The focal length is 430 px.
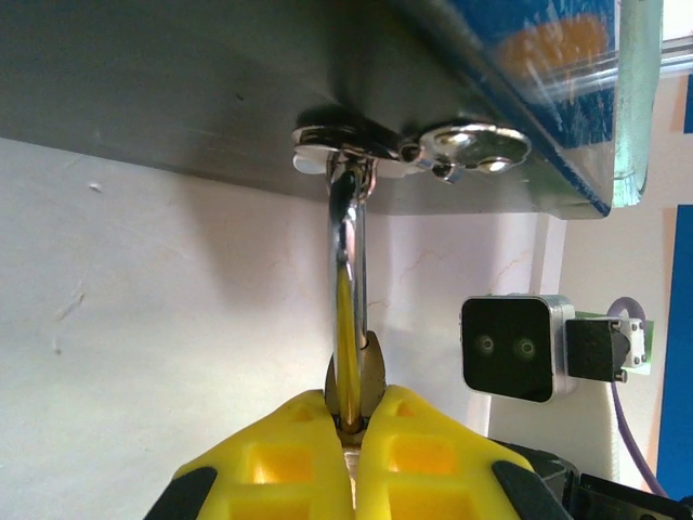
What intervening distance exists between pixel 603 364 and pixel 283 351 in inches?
4.67

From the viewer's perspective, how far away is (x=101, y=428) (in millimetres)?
100

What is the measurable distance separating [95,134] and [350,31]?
0.056 m

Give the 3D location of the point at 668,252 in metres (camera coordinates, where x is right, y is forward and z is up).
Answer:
(0.443, 0.581, 0.006)

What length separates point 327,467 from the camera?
0.063 metres

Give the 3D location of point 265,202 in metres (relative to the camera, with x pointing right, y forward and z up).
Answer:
(-0.026, 0.138, 0.018)

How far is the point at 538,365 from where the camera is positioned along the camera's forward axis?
0.166m

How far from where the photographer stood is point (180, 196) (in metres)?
0.113

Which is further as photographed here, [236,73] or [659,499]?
[659,499]

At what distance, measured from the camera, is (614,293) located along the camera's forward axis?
23.62 inches

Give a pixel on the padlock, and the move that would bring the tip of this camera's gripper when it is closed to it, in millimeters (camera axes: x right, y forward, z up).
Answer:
[354,379], offset (0, -15, 12)

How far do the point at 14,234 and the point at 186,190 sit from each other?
0.133 ft

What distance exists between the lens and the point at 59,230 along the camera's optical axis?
9.0cm

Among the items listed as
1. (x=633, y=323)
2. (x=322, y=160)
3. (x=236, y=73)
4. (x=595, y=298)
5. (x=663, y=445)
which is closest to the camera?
(x=236, y=73)

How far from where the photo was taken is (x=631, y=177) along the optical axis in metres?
0.322

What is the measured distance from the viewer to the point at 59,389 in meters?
0.093

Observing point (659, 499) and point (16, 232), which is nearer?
point (16, 232)

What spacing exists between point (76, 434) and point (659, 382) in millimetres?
660
